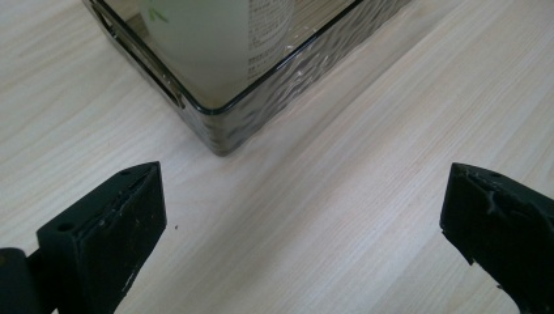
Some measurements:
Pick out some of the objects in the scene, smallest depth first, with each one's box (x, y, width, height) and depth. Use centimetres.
- translucent white bottle: [138, 0, 156, 109]; 14.1 cm
- gray transparent plastic tray: [84, 0, 328, 156]; 16.0 cm

